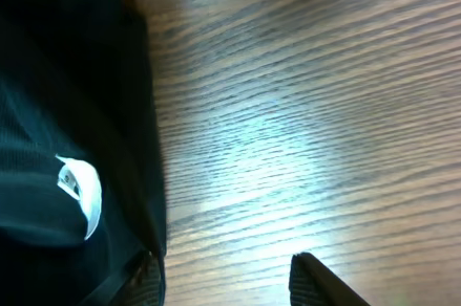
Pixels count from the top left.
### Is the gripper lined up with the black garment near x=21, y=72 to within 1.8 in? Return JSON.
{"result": false}

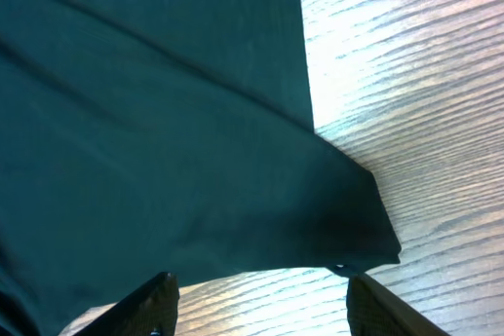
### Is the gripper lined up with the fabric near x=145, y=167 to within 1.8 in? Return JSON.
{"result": false}

